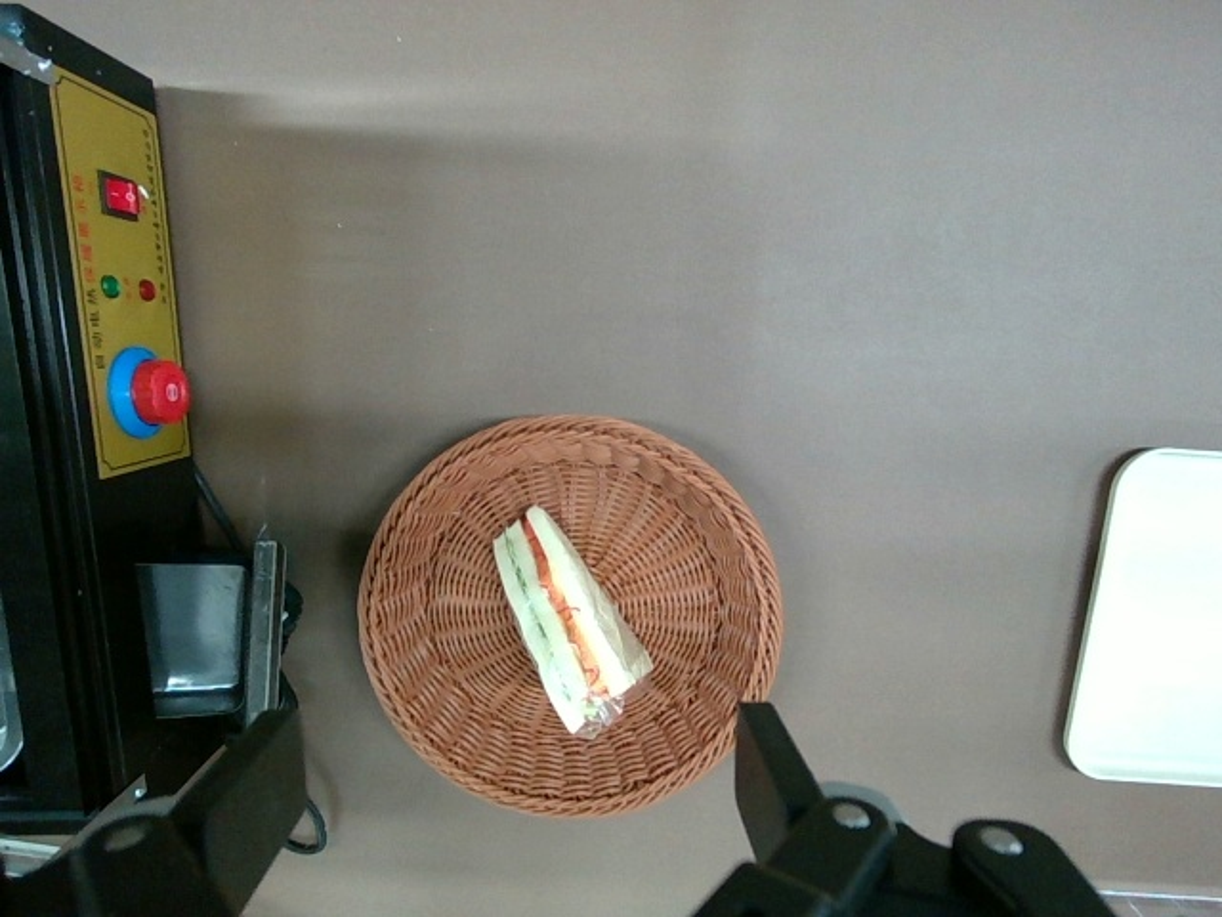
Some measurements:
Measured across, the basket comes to 29.1 cm.
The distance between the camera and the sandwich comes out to 46.4 cm.
